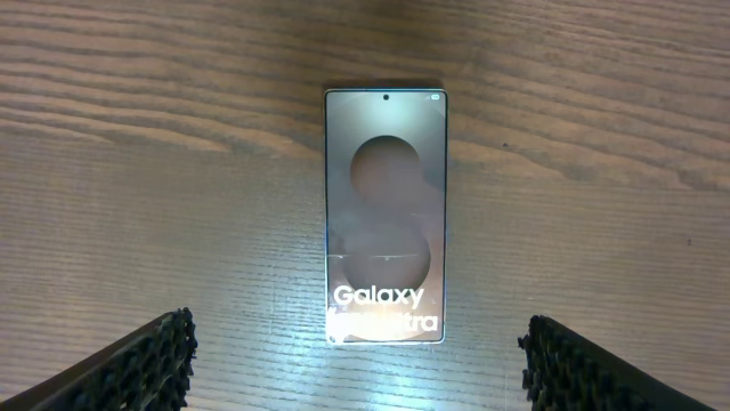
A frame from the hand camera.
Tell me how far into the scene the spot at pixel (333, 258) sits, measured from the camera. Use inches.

9.4 inches

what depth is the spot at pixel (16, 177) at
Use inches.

9.1 inches

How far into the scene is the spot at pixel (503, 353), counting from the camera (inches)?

10.1 inches

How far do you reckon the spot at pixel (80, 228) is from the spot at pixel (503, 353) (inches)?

11.6 inches

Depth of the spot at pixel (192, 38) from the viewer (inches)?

9.0 inches

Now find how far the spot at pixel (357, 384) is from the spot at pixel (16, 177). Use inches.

10.1 inches

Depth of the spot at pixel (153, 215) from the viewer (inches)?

9.3 inches

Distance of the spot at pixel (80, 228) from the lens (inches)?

9.3 inches

